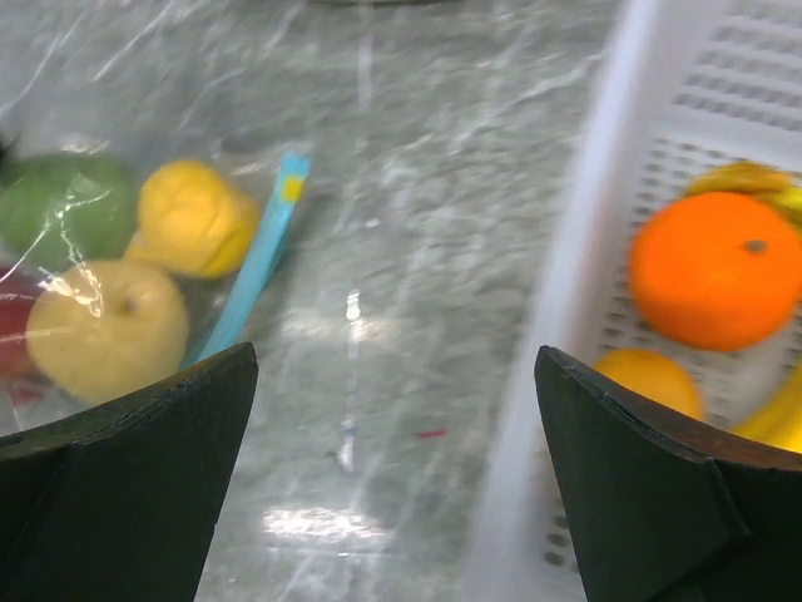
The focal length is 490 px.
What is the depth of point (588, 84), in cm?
31.3
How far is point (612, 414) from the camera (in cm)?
9.4
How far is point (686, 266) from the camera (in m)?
0.225
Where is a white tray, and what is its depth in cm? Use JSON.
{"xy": [699, 88], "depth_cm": 30.4}
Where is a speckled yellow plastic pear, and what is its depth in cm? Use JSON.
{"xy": [198, 222], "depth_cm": 26.0}
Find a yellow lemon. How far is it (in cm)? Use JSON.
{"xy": [647, 373], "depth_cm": 22.1}
